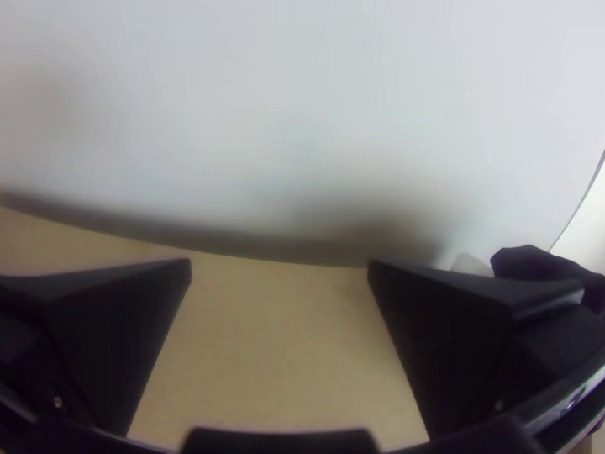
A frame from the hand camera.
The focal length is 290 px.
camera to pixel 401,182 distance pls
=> I'd estimate 449 mm.
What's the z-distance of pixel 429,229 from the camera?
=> 522 mm.
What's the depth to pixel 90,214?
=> Close to 528 mm.
